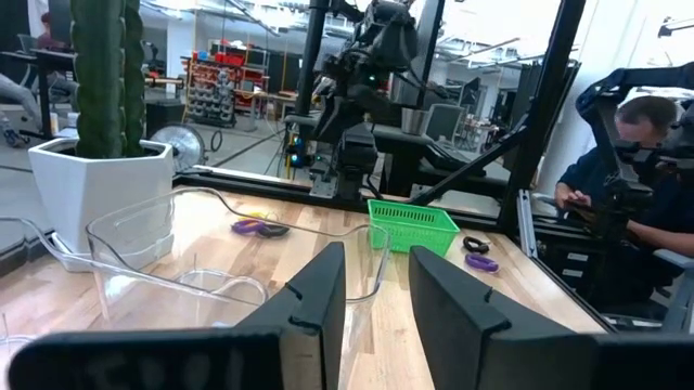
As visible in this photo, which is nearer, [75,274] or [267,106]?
[75,274]

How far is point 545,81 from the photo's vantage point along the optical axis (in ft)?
2.214

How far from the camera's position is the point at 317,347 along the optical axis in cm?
5.6

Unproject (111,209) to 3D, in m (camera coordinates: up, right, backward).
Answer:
(-0.013, -0.274, -0.399)

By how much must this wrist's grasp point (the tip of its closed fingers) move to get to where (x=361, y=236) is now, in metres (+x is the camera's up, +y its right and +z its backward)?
(-0.040, 0.008, -0.431)

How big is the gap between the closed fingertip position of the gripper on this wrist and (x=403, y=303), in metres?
0.362

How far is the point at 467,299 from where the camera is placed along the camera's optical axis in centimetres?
7.1

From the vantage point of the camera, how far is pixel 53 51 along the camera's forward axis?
2.937 meters

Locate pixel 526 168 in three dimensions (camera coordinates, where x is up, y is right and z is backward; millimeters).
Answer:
(63, 373, -739)

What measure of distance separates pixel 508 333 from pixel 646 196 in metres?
0.927

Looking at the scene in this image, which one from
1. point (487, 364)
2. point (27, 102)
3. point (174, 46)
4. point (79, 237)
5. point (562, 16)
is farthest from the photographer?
point (174, 46)

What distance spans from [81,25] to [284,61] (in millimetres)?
3589

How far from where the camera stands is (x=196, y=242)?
43.1cm

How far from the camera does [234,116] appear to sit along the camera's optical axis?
12.464 feet

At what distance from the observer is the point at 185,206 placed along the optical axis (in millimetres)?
531

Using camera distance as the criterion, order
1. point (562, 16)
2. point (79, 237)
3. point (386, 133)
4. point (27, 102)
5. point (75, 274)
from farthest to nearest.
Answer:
point (27, 102) > point (386, 133) > point (562, 16) > point (79, 237) > point (75, 274)

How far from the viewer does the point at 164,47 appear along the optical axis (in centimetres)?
369.8

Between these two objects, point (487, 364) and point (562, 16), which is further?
point (562, 16)

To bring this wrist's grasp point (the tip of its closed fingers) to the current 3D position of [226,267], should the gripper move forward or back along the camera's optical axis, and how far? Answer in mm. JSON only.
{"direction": "forward", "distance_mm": 279}

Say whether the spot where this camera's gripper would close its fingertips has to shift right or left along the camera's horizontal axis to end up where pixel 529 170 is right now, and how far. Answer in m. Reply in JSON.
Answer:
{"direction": "right", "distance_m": 0.370}

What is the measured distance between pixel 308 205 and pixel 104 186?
0.365 m

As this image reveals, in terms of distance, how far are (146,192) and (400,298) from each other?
1.116 feet

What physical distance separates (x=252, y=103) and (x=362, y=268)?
366.0 centimetres

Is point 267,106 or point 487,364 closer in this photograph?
point 487,364

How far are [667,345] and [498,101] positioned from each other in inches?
152.90

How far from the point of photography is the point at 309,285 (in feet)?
0.249

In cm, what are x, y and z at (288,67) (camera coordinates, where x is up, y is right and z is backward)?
(138.0, -64.4, -369.4)
